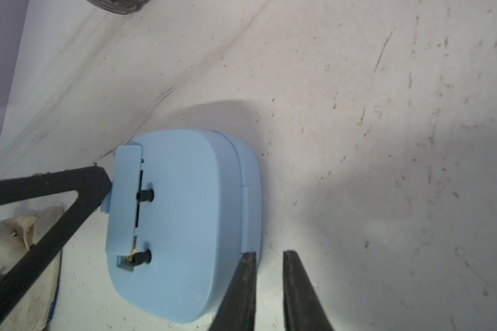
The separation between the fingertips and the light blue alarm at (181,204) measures 5.0 centimetres.
